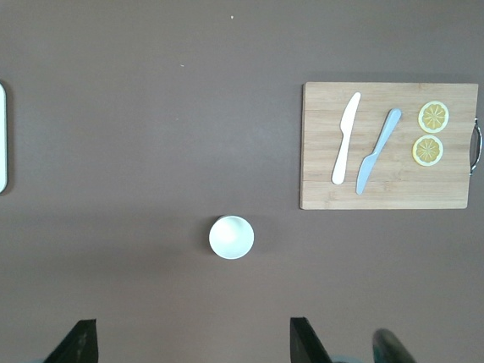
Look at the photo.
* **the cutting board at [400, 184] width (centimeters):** 33.3
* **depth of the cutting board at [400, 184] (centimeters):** 63.8
